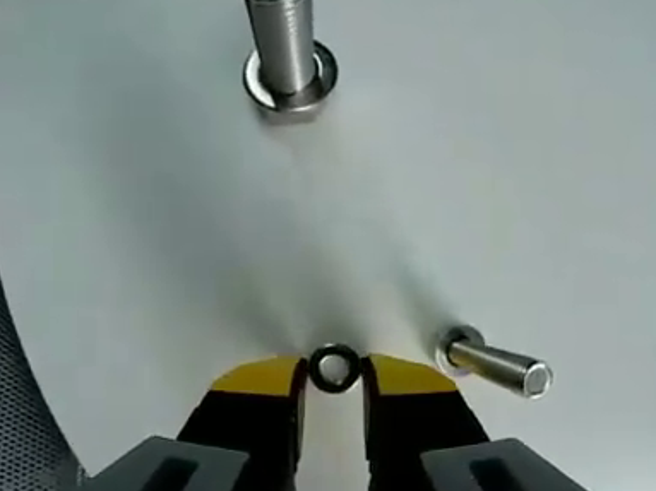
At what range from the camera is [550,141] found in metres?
0.148

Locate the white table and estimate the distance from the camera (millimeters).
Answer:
[566,96], 151 millimeters

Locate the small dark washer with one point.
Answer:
[336, 368]

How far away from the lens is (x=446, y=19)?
15.5 centimetres

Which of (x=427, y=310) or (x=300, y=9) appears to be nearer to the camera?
(x=300, y=9)

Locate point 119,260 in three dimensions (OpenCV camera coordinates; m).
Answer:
(-0.088, 0.009, 0.136)

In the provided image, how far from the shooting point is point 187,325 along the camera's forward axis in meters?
0.134

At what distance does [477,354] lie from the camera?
103 millimetres

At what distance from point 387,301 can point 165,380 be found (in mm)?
95

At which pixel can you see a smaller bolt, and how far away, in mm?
(495, 370), 89 mm

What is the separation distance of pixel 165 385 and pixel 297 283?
2.76 inches

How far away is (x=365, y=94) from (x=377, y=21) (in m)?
0.046

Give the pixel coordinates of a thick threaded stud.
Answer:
(288, 47)

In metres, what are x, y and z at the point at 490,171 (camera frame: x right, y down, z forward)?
(0.071, -0.030, 0.145)

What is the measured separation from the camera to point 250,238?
0.139 meters

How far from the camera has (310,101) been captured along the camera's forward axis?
0.128 m

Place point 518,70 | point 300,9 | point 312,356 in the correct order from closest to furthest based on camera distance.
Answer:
point 300,9 < point 312,356 < point 518,70

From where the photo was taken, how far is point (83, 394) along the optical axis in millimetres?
128

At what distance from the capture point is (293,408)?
0.275 ft

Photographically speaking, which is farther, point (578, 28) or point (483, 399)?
point (578, 28)

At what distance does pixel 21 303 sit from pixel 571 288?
10.30 inches
